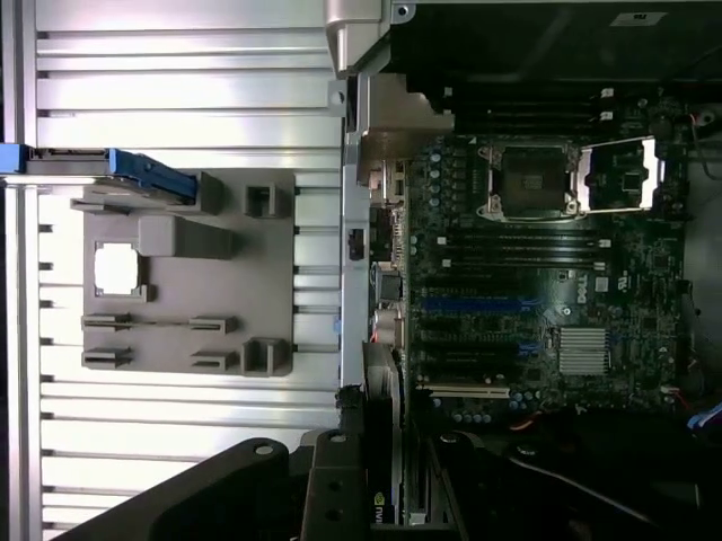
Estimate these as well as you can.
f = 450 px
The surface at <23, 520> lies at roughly 48 cm from the camera.
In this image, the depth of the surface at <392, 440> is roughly 13 cm.
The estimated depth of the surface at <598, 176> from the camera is 41 cm.
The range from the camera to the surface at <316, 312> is 45 cm.
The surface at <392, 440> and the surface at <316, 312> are 32 cm apart.
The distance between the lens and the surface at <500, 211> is 42 cm.
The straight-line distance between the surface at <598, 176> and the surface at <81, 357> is 53 cm.
